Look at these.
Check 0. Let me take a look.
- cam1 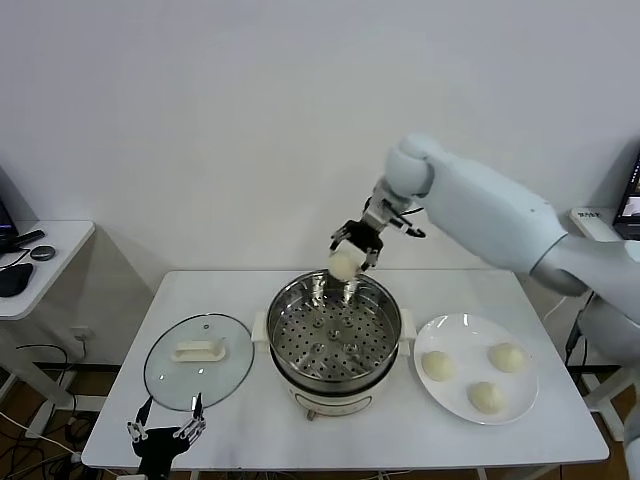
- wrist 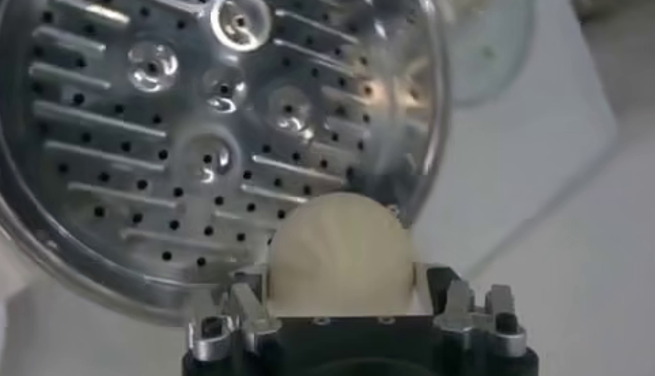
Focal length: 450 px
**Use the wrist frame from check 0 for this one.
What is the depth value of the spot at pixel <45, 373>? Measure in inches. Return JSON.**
{"result_in": 16.2}

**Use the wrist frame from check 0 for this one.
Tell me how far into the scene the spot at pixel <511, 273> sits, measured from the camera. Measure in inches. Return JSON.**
{"result_in": 22.7}

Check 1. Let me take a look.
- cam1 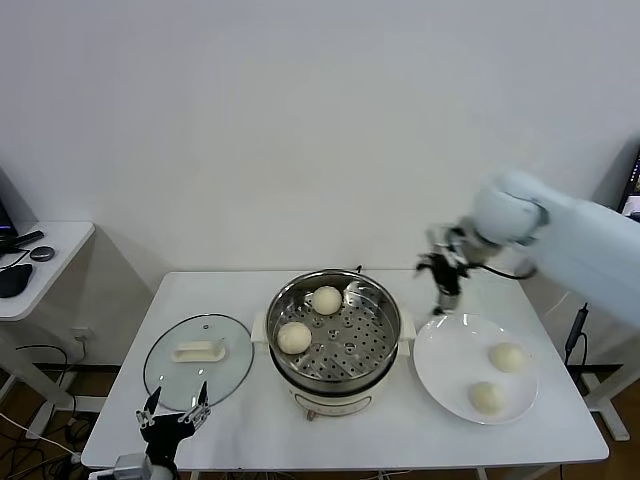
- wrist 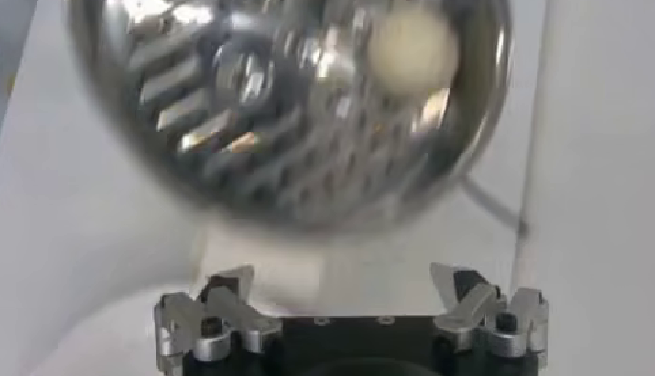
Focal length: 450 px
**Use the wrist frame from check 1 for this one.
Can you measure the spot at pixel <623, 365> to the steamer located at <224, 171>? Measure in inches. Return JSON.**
{"result_in": 20.5}

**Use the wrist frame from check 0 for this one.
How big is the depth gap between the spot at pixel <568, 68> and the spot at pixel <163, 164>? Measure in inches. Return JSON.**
{"result_in": 14.0}

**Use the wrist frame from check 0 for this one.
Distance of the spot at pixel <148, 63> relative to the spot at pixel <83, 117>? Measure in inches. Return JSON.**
{"result_in": 2.2}

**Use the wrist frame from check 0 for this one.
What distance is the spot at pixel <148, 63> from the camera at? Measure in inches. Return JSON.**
{"result_in": 12.0}

